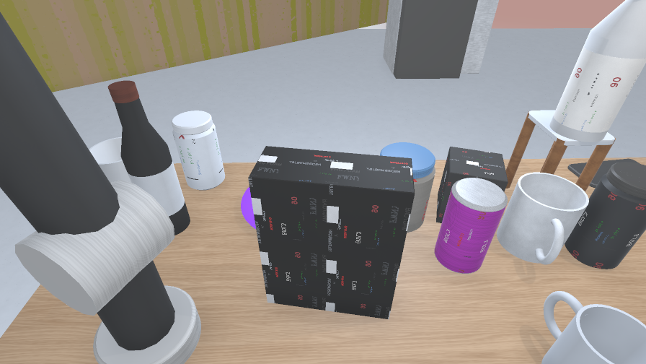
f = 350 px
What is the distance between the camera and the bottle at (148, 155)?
45 cm
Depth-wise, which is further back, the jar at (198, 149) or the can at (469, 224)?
the jar
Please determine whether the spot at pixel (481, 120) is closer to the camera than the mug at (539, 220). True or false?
false
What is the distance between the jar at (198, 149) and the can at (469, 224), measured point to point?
43 cm
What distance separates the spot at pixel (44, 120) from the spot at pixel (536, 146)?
247 cm
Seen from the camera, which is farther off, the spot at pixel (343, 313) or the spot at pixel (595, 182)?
the spot at pixel (595, 182)
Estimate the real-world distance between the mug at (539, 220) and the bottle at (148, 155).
52 cm
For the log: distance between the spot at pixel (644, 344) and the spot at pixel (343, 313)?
30 cm
